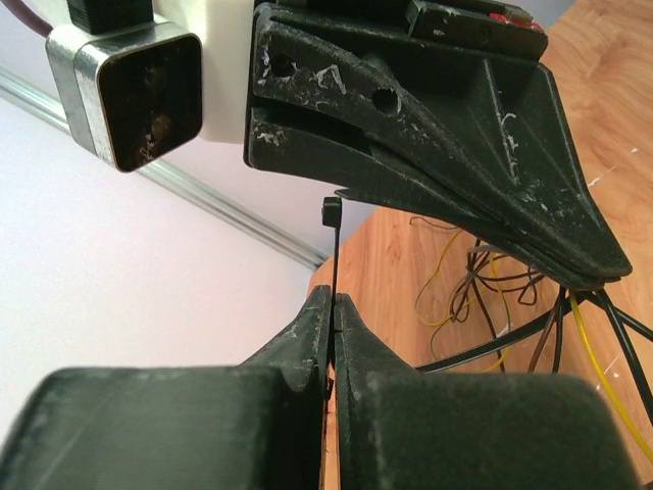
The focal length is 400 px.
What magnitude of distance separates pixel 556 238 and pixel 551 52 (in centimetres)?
47.2

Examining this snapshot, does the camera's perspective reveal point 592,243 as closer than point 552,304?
Yes

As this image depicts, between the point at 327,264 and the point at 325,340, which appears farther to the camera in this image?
the point at 327,264

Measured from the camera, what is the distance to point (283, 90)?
0.123 m

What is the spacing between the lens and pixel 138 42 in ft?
0.385

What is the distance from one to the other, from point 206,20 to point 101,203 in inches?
26.76

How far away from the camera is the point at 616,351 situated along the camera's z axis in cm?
23.6

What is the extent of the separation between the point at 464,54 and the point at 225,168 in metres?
0.718

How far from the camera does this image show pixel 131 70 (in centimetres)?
11.8

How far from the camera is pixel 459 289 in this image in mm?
388

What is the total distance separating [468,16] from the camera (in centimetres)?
12.8

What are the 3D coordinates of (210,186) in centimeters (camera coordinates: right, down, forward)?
(-25.5, -13.0, 83.2)

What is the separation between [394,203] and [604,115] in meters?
0.314

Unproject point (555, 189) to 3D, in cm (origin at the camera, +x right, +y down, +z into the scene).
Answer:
(6.7, -1.8, 11.9)

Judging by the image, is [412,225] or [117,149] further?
[412,225]

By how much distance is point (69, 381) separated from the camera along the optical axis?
33mm

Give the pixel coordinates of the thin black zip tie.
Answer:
(336, 251)

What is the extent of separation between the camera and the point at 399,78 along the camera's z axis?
13.4 centimetres
